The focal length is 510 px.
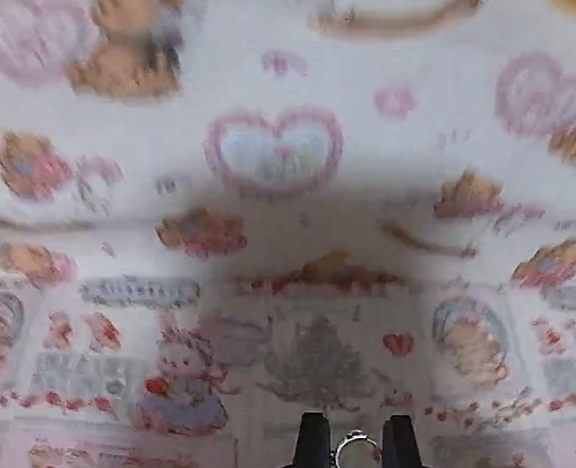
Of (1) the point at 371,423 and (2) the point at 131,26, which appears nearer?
(2) the point at 131,26

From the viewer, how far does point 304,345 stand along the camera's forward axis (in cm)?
16.6

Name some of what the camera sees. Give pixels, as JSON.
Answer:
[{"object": "small thin silver ring", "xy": [353, 464]}]

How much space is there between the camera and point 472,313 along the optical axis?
0.176m

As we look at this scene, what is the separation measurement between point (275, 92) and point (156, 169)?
0.041 metres

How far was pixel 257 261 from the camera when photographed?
0.571ft

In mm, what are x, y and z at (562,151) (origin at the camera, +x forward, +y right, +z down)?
(136, 81, -27)

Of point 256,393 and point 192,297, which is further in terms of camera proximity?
point 192,297

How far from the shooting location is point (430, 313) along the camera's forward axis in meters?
0.176

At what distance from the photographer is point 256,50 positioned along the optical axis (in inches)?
4.63

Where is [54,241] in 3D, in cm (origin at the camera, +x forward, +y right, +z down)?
(16.7, -8.2, 0.1)

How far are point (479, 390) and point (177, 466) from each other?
0.100 m

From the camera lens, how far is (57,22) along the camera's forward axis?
4.26 inches

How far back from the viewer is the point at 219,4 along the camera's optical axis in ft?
0.357

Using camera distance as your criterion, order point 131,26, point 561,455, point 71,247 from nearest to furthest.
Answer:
point 131,26 → point 561,455 → point 71,247

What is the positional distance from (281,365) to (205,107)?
0.084 metres

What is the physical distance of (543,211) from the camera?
0.154m

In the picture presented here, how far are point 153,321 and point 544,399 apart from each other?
0.452 ft
